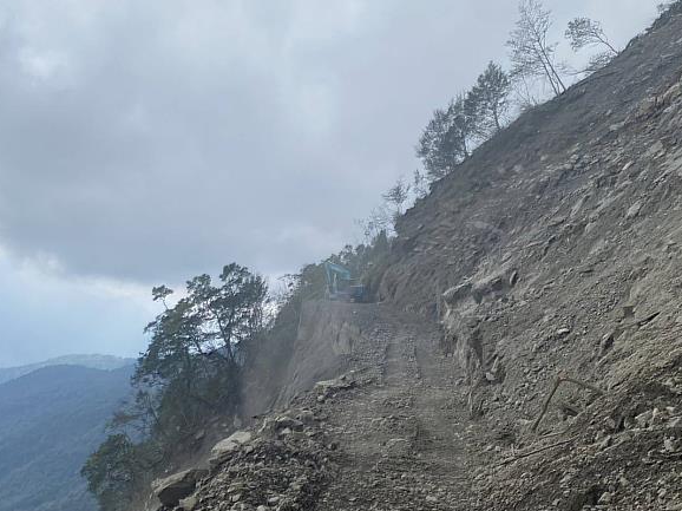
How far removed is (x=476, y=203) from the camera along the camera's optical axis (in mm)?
29214

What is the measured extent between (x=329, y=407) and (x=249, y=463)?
452 centimetres

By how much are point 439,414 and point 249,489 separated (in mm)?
6042

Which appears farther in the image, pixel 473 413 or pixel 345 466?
pixel 473 413

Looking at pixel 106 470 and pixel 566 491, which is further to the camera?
pixel 106 470

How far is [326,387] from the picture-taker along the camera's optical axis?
15.1 meters

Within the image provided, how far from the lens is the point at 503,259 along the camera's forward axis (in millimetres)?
19014

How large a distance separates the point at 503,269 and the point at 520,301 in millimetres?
3213

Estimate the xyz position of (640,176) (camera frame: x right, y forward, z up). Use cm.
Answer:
(822, 1430, 214)

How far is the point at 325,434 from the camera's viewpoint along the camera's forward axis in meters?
10.9

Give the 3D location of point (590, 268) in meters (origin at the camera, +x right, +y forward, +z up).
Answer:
(6.19, 12.71, -0.36)

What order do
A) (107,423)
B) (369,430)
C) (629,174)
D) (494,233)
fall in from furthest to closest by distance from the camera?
(107,423) > (494,233) > (629,174) > (369,430)

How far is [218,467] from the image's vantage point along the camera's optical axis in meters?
9.33

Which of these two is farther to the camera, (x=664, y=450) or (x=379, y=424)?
(x=379, y=424)

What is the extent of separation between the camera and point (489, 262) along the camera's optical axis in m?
20.6

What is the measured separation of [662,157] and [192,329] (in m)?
26.4

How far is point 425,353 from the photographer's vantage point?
62.4 feet

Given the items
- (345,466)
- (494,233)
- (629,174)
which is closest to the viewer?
(345,466)

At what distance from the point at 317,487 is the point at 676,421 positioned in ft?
17.5

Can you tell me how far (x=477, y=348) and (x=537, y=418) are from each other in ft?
18.4

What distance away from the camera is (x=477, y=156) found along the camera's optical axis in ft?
114

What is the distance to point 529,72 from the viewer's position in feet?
128

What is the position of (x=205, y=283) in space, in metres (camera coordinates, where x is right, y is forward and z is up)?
(-9.11, 32.65, -1.95)
